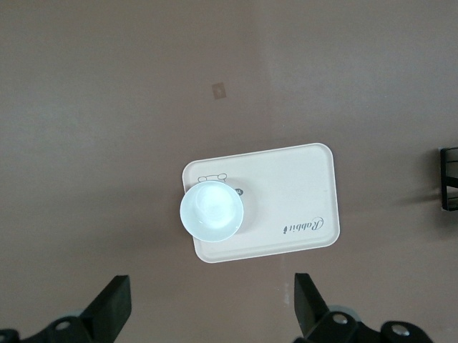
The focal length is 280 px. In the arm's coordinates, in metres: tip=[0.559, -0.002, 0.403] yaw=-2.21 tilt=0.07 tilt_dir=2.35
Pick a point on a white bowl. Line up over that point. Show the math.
White bowl: pixel (212, 206)
Going straight down, the gripper lands at: (228, 173)
Gap right in the image ≈ -0.034 m
Gap up in the image ≈ -0.065 m
Image right, in the arm's axes = (cos(yaw), sin(yaw)) = (cos(-2.21), sin(-2.21)) = (-0.597, -0.803)
Image up, in the arm's axes = (-sin(yaw), cos(yaw)) = (0.803, -0.597)
Move = gap right × image right + gap up × image up = -0.034 × (-0.597, -0.803) + (-0.065) × (0.803, -0.597) = (-0.032, 0.066) m
New position = tip + move = (0.559, -0.002) + (-0.032, 0.066) = (0.527, 0.064) m
Length of the move = √((-0.032)² + 0.066²) = 0.073 m
Already lined up (within 0.02 m)? 0.073 ≥ 0.02, so no
